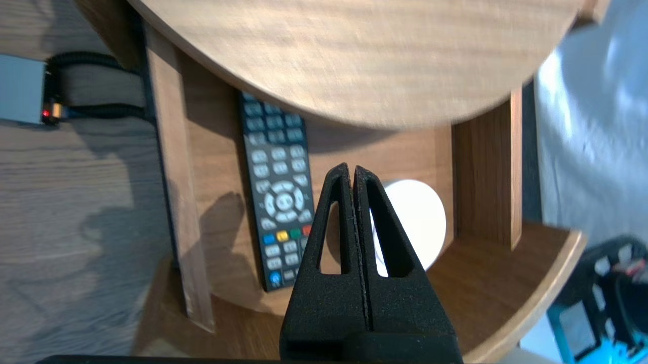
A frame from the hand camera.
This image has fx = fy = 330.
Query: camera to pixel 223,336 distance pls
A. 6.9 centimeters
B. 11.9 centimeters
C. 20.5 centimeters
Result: C. 20.5 centimeters
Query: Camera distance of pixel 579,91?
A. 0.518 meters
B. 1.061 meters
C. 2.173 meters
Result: A. 0.518 meters
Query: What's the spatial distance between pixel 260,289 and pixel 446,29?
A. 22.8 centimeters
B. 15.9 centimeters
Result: A. 22.8 centimeters
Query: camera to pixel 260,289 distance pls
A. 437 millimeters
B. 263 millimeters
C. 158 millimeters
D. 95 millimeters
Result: B. 263 millimeters
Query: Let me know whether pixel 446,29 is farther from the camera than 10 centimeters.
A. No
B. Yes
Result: B. Yes
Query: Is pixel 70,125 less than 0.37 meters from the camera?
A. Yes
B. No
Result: B. No
